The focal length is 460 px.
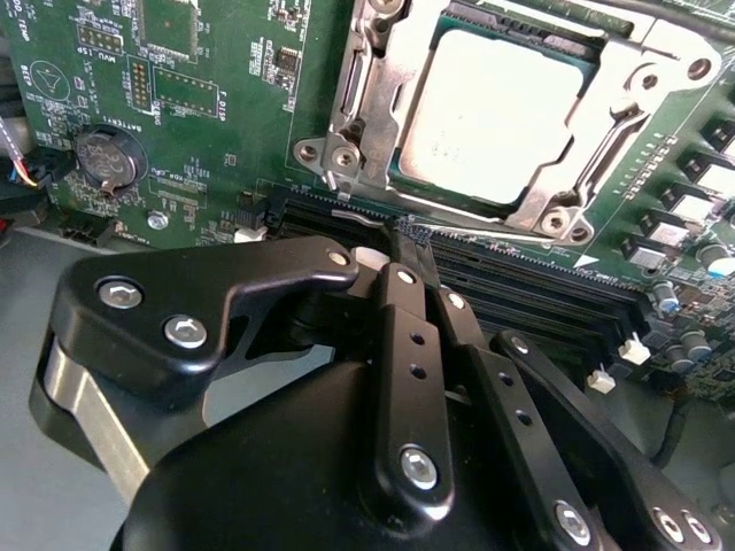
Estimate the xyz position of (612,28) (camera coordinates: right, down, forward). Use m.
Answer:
(0.061, -0.060, 0.111)

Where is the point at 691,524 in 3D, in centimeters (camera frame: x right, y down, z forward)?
(5.7, 4.4, 7.9)

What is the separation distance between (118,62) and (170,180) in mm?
41

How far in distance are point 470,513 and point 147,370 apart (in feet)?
0.174

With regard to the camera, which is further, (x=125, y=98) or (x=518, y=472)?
(x=125, y=98)

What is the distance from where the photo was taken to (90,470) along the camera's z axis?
0.126 m

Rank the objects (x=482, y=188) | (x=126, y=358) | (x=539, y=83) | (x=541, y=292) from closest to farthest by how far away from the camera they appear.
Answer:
1. (x=126, y=358)
2. (x=539, y=83)
3. (x=482, y=188)
4. (x=541, y=292)

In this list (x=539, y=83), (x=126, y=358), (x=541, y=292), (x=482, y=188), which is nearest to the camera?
(x=126, y=358)

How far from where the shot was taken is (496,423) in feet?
0.269

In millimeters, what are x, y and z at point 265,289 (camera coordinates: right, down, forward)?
(-21, 3, 93)

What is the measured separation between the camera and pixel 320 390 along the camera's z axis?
79mm

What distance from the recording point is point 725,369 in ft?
0.615

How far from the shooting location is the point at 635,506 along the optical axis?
0.257ft

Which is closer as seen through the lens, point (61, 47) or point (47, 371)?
point (47, 371)

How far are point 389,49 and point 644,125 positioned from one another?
0.072 m

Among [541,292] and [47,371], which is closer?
[47,371]

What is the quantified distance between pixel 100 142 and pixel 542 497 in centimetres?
16.0

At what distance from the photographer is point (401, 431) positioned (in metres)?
0.068

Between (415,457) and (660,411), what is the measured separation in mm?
178

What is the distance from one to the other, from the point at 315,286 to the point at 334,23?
0.235ft

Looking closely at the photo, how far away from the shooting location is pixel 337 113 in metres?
0.131

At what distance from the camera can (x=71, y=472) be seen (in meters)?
0.124

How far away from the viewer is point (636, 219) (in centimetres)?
14.7
